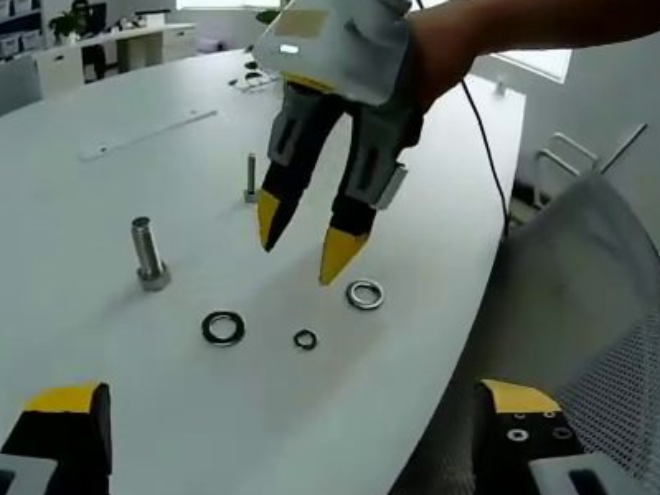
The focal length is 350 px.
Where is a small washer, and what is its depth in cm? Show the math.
Position in the image: (213, 319)
Edges: (202, 328), (245, 328)
Size in the image = 245 - 202 = 43 px
True size ~ 3.4 cm
Distance from the camera = focal length * true size / size in the image = 350 * 3.4 / 43 = 27.7 cm
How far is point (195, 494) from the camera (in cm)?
16.4
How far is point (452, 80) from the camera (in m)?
0.191
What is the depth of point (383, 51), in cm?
14.6
